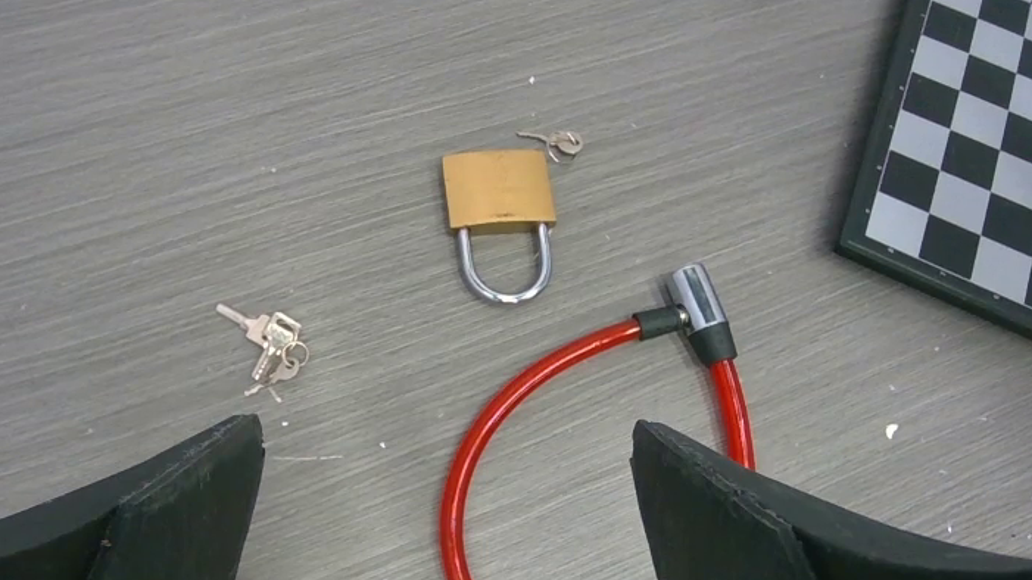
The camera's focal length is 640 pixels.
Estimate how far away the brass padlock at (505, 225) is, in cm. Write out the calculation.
True span ≈ 6.3 cm
Edge pixels: (453, 232), (555, 220)
Span in pixels = √((555 − 453)² + (232 − 220)²) = 103 px
Depth = focal length × true span ÷ span in pixels = 640 × 6.3 ÷ 103 = 39.1 cm
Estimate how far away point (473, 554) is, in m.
0.344
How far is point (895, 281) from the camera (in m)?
0.416
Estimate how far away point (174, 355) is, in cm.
36.1
